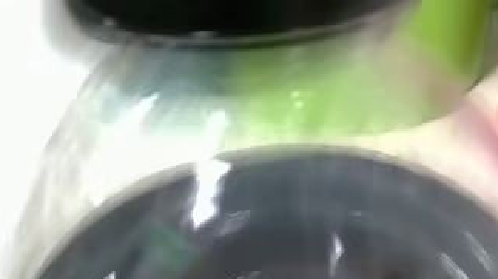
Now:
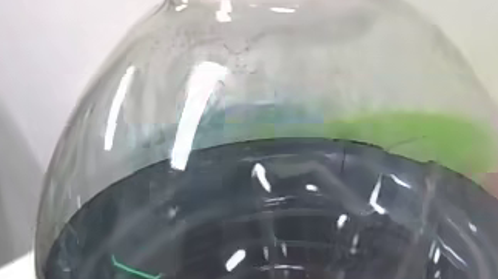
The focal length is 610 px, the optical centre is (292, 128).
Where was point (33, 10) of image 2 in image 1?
out of view
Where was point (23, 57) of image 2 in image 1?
out of view
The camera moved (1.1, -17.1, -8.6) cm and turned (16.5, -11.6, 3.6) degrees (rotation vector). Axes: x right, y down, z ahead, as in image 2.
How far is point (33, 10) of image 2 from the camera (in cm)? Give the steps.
Same point in image 1: out of view, so can't triangulate
Depth ~ 90.2 cm
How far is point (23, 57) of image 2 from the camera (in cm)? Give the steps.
Same point in image 1: out of view, so can't triangulate
Depth ~ 99.7 cm
